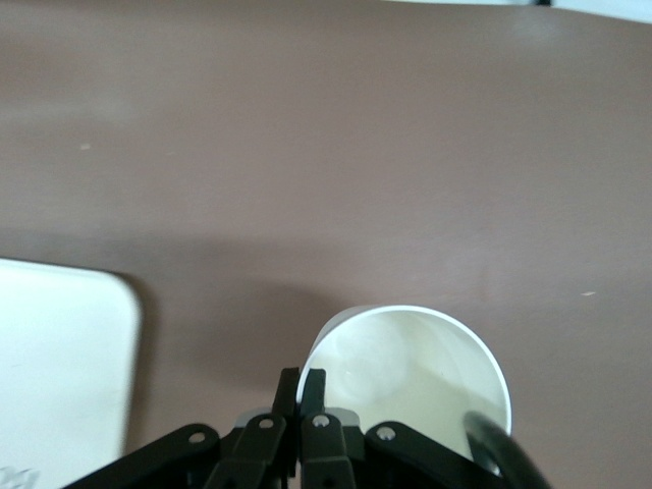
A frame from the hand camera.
Prompt: Where in the image can you see a white cup?
Response: (408, 382)

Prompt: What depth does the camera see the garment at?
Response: I can't find the garment in this picture.

Prompt: What distance separates point (31, 143) from point (176, 288)?
Response: 15.6 centimeters

